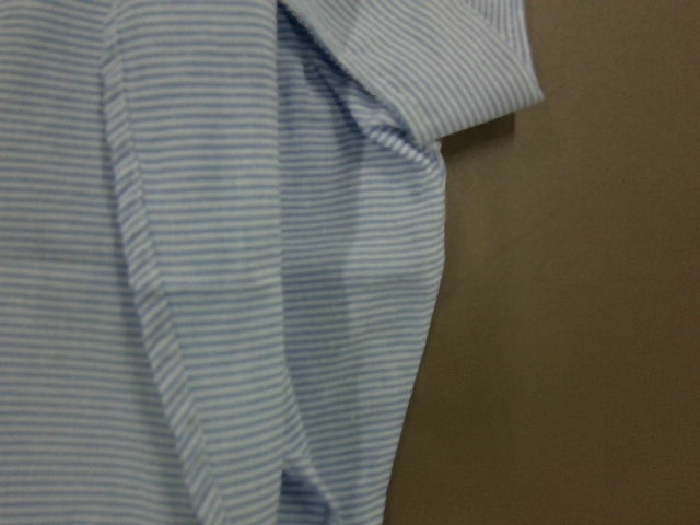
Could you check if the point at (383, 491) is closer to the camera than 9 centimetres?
Nope

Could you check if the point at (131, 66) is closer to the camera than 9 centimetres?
Nope

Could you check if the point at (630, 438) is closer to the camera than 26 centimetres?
Yep

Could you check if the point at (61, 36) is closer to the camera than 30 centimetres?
Yep

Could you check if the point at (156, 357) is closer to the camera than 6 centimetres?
Nope

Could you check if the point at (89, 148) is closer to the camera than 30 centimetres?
Yep

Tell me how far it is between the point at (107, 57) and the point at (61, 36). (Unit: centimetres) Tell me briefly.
It comes to 1.6 centimetres.

